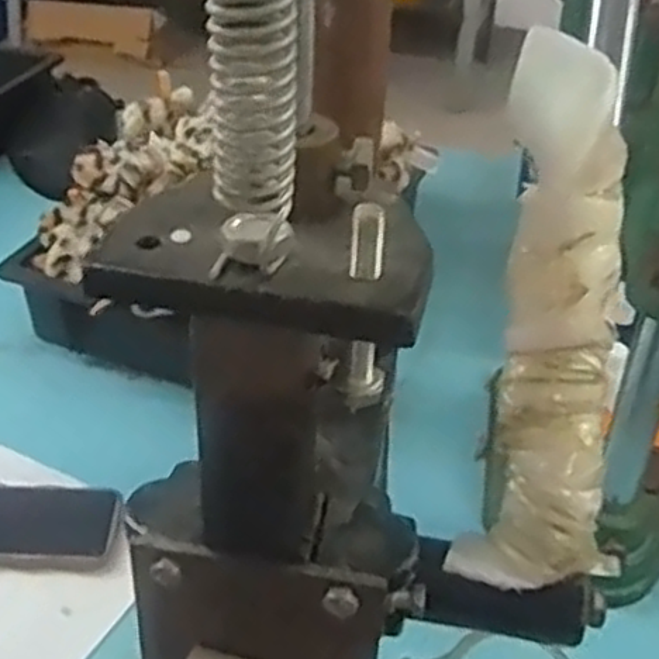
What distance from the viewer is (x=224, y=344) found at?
0.781ft

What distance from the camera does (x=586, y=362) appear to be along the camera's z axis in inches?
13.30

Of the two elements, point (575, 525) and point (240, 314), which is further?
point (575, 525)

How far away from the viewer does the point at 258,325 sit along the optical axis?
233mm

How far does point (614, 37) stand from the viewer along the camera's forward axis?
1.134 feet

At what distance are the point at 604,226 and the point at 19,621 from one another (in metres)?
0.542

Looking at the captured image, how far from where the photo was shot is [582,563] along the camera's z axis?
344mm

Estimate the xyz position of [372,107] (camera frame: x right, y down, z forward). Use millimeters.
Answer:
(15, -78, 336)

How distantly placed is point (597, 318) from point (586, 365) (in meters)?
0.017

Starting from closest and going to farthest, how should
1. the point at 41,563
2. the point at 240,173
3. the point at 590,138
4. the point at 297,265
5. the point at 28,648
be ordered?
the point at 240,173
the point at 297,265
the point at 590,138
the point at 28,648
the point at 41,563

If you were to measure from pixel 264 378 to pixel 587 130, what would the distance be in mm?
150

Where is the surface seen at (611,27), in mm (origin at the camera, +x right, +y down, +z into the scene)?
(98, -106, 345)

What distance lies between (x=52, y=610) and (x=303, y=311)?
54.7cm

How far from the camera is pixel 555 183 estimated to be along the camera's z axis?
0.327 meters

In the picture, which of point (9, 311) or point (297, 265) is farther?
point (9, 311)

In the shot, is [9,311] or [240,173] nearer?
[240,173]

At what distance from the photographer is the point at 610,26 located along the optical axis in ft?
1.134

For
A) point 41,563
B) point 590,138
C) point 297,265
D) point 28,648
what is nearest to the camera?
point 297,265

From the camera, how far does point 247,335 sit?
0.772 ft

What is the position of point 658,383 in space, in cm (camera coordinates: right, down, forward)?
(21.7, 3.7, 64.9)

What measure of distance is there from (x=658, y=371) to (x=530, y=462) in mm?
338

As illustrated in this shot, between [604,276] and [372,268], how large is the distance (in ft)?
0.432

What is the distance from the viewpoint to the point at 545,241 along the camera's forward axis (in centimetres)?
32.8
